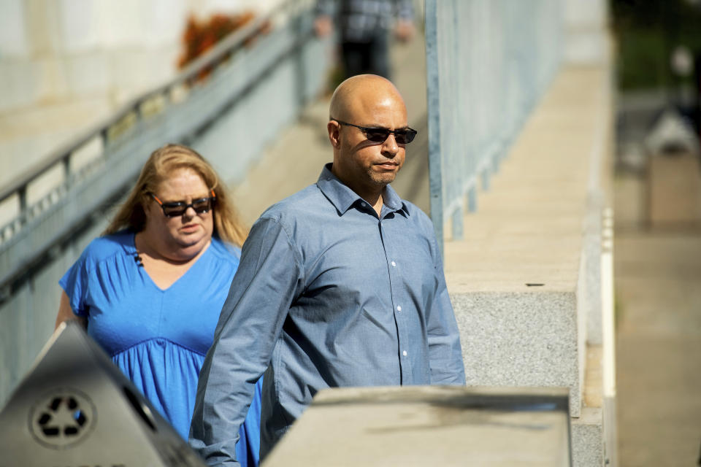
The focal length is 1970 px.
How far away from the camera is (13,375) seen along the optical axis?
12.2m

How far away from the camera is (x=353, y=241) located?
17.9 feet

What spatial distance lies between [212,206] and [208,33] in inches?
740

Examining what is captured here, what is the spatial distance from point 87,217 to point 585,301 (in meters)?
6.05

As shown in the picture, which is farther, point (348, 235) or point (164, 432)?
point (348, 235)

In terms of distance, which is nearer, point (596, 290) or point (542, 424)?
point (542, 424)

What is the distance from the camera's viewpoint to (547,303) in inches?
278

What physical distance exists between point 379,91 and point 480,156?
615 cm

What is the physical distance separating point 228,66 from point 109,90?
518cm

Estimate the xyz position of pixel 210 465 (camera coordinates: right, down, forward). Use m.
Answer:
(-0.36, 0.60, 5.09)

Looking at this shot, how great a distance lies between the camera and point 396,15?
19.3 m

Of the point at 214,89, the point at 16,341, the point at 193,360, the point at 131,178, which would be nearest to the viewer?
the point at 193,360

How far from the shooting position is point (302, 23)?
73.6 ft

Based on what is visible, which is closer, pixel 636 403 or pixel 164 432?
pixel 164 432

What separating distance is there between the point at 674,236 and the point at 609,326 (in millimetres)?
24808

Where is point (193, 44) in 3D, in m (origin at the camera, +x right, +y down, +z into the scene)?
(-2.12, -2.55, 26.70)

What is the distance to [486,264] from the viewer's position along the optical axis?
8.19 meters

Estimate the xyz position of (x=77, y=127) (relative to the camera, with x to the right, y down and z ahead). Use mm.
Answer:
(-3255, -1268, 23562)

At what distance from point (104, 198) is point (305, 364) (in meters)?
10.0

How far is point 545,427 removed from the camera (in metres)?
4.28

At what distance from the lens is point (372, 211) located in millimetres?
5621

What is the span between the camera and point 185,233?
758 cm

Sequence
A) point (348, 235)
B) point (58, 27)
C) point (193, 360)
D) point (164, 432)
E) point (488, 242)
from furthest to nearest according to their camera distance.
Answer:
point (58, 27) → point (488, 242) → point (193, 360) → point (348, 235) → point (164, 432)
